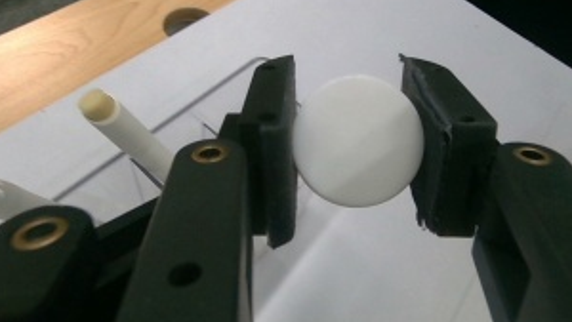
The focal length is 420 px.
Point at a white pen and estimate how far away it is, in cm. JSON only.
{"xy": [105, 113], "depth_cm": 14.8}
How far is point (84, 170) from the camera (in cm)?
26.9
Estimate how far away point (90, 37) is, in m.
0.349
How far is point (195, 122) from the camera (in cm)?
30.2
